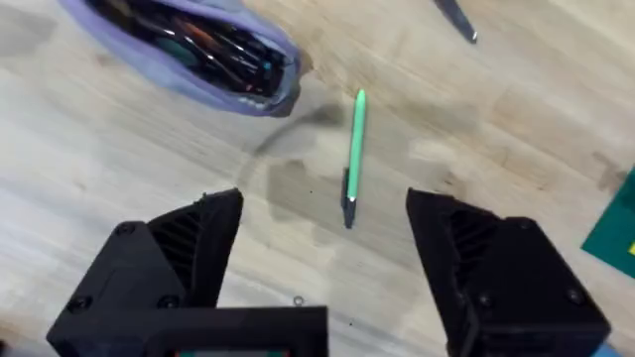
depth from camera for pixel 3,159
A. 37.0 cm
B. 75.6 cm
C. 18.1 cm
Answer:
A. 37.0 cm
Estimate depth: pixel 23,99.
A. 22.7 cm
B. 36.2 cm
C. 57.8 cm
Answer:
B. 36.2 cm
What depth would a depth sensor at the camera report for pixel 142,138?
A. 37.3 cm
B. 75.4 cm
C. 18.4 cm
Answer:
A. 37.3 cm
is pixel 519,162 nearer to camera compared to pixel 168,49
A. No
B. Yes
Answer:
A. No
What's the distance to pixel 471,31 from the camera position?
A. 100.8 cm
B. 36.9 cm
C. 61.0 cm
Answer:
B. 36.9 cm
At what distance from the camera does pixel 152,123 appear?
A. 8.5 cm
B. 4.0 cm
C. 37.1 cm
D. 17.7 cm
Answer:
C. 37.1 cm
how far between pixel 23,99 and pixel 152,123
A. 12.7 cm
B. 19.1 cm
Answer:
A. 12.7 cm
